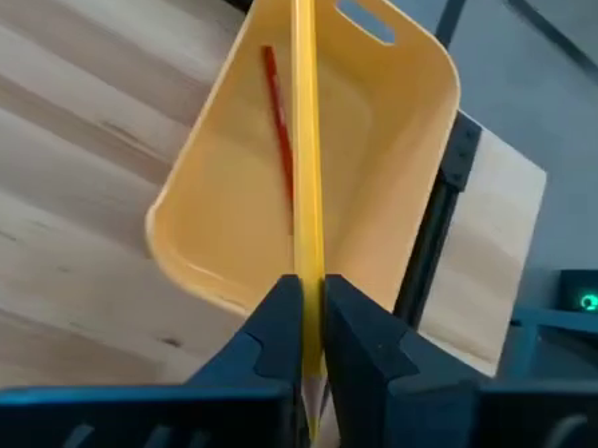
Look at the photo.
Where along the depth axis is the red pencil, counting from the camera?
12.5 inches.
Give a pixel on a yellow bin, and its distance along the optical axis in inches.
(387, 179), 12.6 inches
Checking: how far is the spot at pixel (70, 306) from my camera right now?
9.8 inches.
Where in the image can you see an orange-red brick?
I can't see the orange-red brick here.
Compute the depth of the spot at pixel (589, 203) in camera coordinates.
67.6 inches.
Locate the yellow pencil with one point.
(305, 139)
